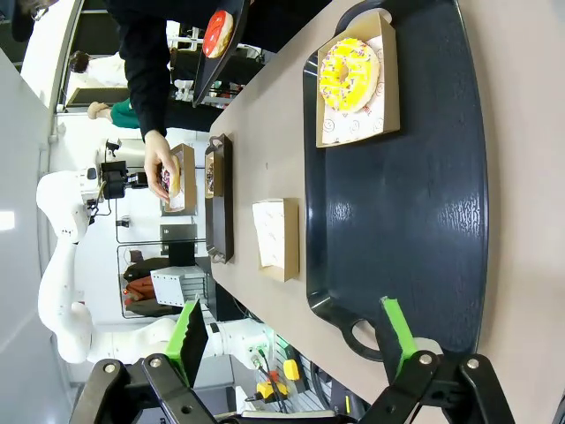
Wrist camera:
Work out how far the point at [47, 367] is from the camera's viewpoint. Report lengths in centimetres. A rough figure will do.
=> The point at [47, 367] sits about 287 cm away.
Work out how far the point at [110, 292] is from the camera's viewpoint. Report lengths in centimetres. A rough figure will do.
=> The point at [110, 292] sits about 378 cm away.
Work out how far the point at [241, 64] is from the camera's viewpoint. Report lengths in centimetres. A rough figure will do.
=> The point at [241, 64] sits about 234 cm away.
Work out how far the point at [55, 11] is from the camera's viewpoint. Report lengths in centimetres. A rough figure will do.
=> The point at [55, 11] sits about 267 cm away.
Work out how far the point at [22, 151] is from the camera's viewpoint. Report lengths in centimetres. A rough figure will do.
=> The point at [22, 151] sits about 266 cm away.
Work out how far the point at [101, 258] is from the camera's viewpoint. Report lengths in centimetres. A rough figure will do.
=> The point at [101, 258] sits about 375 cm away.
